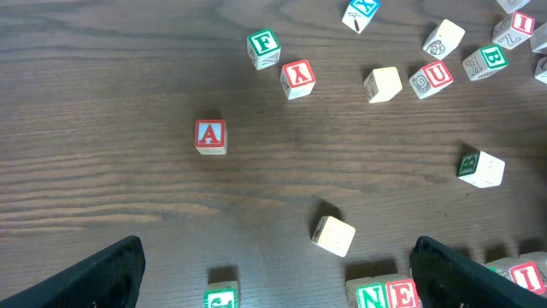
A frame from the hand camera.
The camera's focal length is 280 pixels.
1. Tapping the green-lettered cube seen at <481, 167> on its right edge sends it which way, toward the centre or away from the centre of the image? Return JSON.
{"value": "toward the centre"}
2. After a quarter turn to the left, which edge would the block seen at <445, 38> be closer to, the bottom or top? Return JSON.
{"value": "top"}
